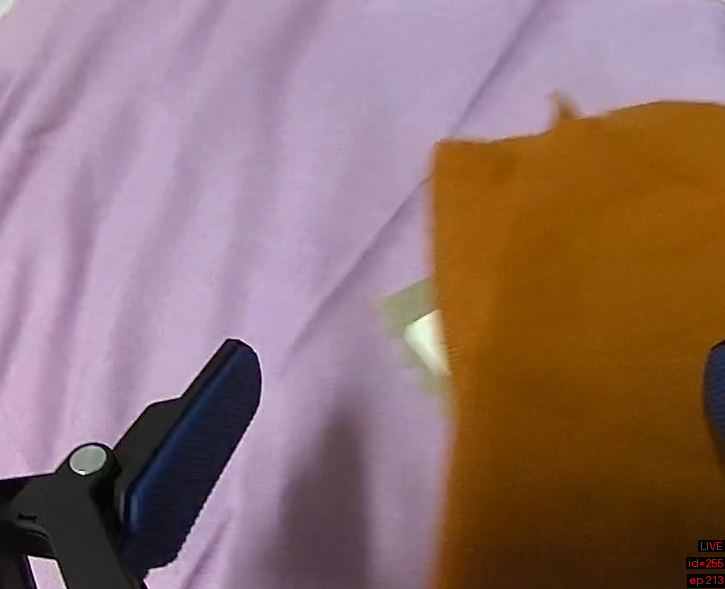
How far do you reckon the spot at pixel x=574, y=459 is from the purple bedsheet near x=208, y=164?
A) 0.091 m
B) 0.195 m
B) 0.195 m
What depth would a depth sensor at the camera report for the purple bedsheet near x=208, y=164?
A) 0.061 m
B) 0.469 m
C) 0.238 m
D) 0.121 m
C) 0.238 m
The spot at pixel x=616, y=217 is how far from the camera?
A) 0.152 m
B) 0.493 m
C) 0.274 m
A) 0.152 m
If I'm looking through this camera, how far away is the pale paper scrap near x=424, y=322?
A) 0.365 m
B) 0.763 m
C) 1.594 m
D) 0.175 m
D) 0.175 m
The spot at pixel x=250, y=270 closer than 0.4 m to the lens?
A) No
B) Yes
B) Yes
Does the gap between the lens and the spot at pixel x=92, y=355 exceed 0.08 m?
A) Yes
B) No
A) Yes
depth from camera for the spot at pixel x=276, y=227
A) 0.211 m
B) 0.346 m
A) 0.211 m
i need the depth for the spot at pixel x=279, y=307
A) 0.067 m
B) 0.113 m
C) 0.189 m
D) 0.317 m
C) 0.189 m
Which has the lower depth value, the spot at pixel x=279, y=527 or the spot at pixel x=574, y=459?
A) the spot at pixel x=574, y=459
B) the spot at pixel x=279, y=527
A) the spot at pixel x=574, y=459
